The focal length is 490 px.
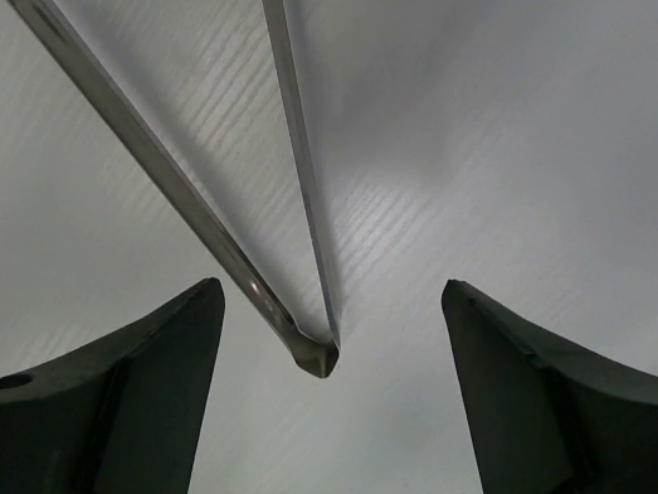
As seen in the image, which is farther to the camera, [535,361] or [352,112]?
[352,112]

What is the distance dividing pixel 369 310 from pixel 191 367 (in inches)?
4.95

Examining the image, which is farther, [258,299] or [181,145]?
[258,299]

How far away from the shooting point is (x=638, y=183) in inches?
7.88

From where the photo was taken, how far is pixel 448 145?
198 millimetres

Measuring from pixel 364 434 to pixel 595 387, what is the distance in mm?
219

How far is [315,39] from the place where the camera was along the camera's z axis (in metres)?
0.184

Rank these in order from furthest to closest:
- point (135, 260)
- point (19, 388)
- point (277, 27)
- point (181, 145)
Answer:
point (135, 260)
point (181, 145)
point (277, 27)
point (19, 388)

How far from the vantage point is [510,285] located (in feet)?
0.739

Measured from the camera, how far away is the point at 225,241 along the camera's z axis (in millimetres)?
224

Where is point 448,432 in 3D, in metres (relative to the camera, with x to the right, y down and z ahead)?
(0.065, 0.101, 0.268)

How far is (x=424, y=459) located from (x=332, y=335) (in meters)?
0.098

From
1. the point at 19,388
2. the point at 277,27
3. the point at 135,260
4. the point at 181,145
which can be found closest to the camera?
the point at 19,388

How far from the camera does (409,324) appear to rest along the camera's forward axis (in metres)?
0.238

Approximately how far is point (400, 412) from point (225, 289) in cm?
11.4

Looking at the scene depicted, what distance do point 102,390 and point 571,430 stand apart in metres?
0.071

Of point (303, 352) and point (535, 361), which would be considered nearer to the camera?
point (535, 361)

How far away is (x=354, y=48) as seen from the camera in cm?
18.4

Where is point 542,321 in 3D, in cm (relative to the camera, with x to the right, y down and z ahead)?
(10.3, 3.6, 23.3)

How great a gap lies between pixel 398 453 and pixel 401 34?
0.715 feet

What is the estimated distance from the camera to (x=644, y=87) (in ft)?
0.602

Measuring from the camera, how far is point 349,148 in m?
0.201

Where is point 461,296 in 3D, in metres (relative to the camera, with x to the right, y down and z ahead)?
(0.037, 0.014, 0.138)
